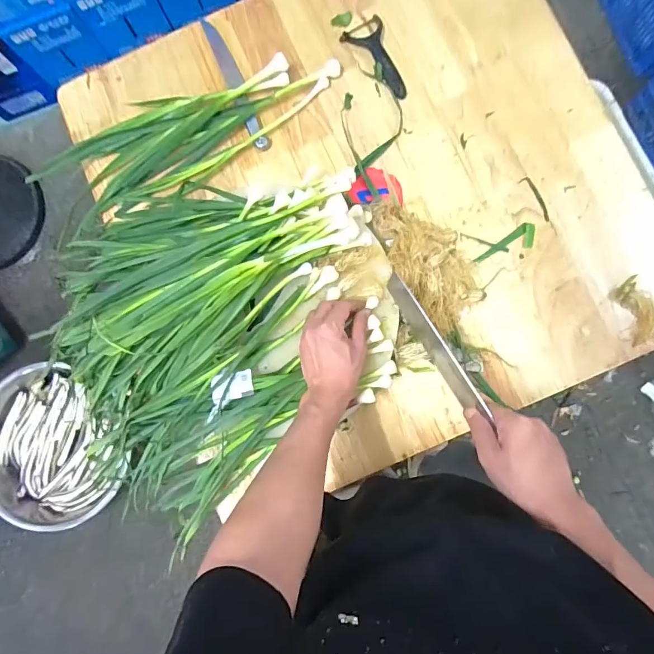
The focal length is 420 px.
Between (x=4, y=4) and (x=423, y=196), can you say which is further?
(x=4, y=4)

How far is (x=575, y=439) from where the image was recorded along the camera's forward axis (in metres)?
1.288

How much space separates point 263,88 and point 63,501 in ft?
4.218

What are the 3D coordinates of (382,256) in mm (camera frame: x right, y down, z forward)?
(78, -101, 591)

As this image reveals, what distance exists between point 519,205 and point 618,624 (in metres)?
0.522

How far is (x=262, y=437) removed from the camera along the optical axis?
55.9 centimetres

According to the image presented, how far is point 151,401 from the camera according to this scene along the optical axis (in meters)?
0.581

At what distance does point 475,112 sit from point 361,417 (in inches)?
19.64

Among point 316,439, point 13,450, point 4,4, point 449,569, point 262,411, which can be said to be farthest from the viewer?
point 13,450

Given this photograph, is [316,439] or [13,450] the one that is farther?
[13,450]

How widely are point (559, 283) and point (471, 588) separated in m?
0.449

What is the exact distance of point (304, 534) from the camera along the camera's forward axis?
36.3 centimetres

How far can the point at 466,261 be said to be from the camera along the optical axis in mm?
624

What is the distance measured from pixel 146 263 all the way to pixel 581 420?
1.327m

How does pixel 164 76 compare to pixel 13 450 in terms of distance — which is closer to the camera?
pixel 164 76

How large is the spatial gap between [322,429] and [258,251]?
0.242m

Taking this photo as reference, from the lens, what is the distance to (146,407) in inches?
22.61

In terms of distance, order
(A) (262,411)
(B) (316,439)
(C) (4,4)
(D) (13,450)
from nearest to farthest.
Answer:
(B) (316,439)
(A) (262,411)
(C) (4,4)
(D) (13,450)

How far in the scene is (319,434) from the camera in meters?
0.438

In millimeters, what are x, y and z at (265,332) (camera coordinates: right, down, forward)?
(-85, 8, 574)

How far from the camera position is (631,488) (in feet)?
4.238

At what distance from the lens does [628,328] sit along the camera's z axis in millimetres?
602

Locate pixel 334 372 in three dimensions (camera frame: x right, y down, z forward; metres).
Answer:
(0.009, 0.055, 0.501)
